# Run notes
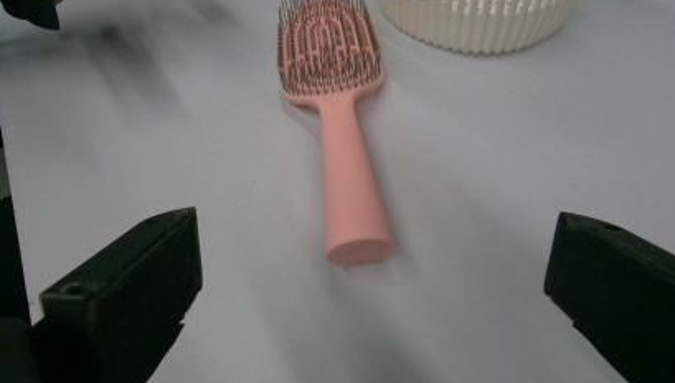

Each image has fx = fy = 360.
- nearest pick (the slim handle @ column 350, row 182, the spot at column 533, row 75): The slim handle @ column 350, row 182.
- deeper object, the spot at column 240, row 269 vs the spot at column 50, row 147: The spot at column 50, row 147.
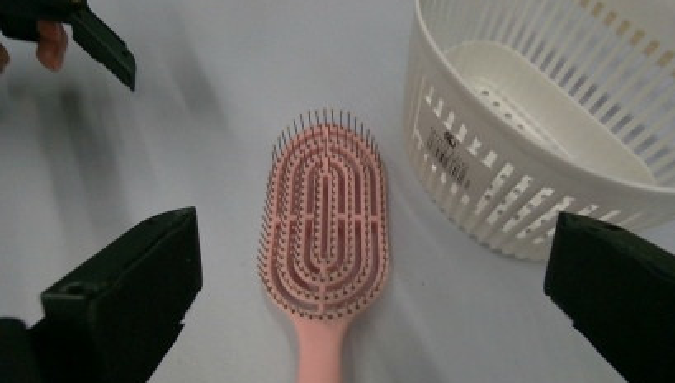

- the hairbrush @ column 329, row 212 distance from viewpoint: 21 centimetres.
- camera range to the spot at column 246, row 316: 20 centimetres.
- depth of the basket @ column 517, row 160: 13 centimetres.
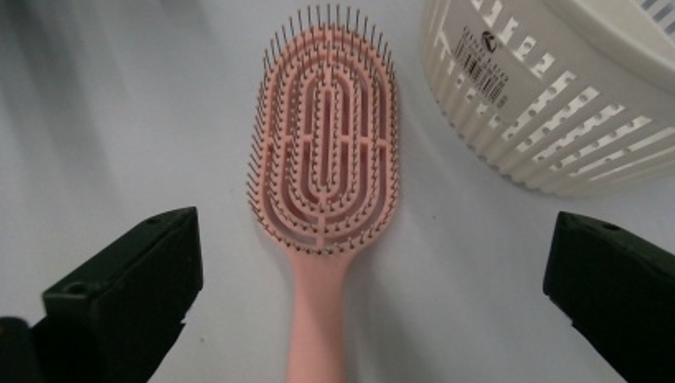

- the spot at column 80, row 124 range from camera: 20 centimetres.
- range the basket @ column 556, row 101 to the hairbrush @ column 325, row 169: 10 centimetres.
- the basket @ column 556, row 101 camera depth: 12 centimetres.
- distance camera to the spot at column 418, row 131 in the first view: 22 centimetres.
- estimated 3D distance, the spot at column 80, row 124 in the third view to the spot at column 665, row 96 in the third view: 25 centimetres.
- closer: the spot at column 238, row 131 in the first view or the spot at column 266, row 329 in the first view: The spot at column 266, row 329 in the first view.
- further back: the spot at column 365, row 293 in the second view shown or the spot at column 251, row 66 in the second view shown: The spot at column 251, row 66 in the second view shown.
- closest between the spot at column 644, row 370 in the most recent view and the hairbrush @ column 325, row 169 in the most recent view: The spot at column 644, row 370 in the most recent view.
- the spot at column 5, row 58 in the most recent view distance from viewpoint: 21 centimetres.
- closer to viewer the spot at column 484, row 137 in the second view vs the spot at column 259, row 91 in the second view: The spot at column 484, row 137 in the second view.
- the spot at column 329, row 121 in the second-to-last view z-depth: 26 centimetres.
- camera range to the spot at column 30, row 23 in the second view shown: 19 centimetres.
